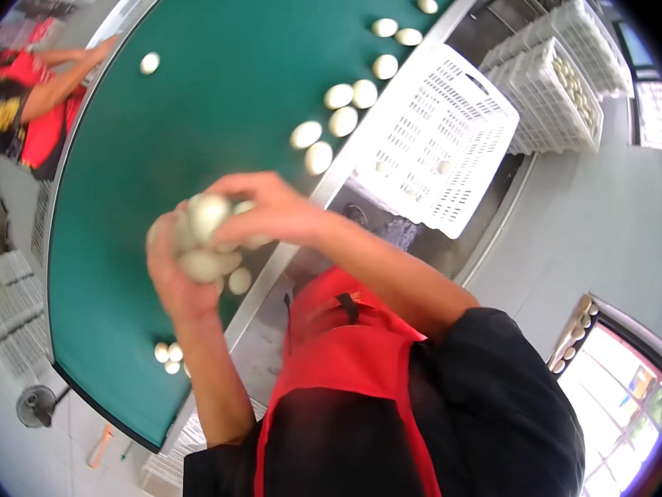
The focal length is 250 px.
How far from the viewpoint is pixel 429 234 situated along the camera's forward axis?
1404 mm

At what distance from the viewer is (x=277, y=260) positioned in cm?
49.8

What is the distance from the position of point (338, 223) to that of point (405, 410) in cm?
21.1

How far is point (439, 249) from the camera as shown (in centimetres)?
140.8

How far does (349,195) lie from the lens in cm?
127.3

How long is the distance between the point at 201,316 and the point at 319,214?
187 millimetres

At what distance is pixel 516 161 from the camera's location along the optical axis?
127.6cm

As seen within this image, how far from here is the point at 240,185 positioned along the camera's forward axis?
0.270 meters

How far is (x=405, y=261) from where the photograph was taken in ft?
1.004

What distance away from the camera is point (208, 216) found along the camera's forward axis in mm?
250

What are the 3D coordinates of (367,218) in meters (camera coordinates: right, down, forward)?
(0.194, -0.159, 1.346)

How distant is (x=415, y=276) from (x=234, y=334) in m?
0.431

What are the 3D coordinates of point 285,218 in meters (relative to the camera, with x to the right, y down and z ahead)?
(-0.049, -0.032, 0.271)

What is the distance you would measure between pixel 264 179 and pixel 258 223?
2.14 inches

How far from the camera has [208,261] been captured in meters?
0.285

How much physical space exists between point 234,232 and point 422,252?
134.3 centimetres

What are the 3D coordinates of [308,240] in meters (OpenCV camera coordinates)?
(-0.025, -0.009, 0.283)

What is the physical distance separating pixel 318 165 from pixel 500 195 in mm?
1456
